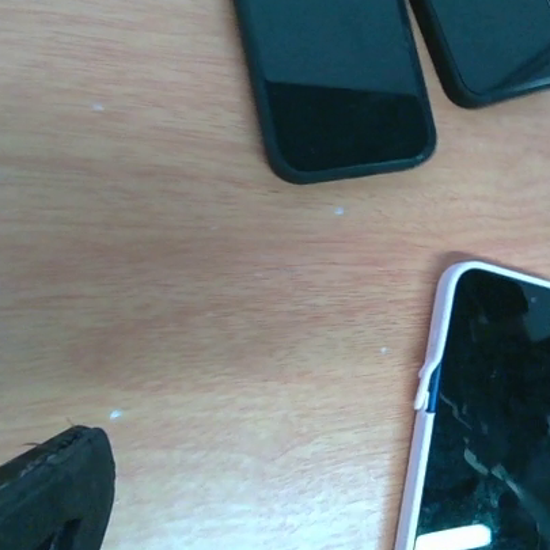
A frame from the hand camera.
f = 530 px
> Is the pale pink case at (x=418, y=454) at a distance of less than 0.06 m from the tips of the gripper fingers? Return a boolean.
False
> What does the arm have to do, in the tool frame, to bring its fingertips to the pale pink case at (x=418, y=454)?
Right: 0.030 m, down: 0.087 m, forward: 0.090 m
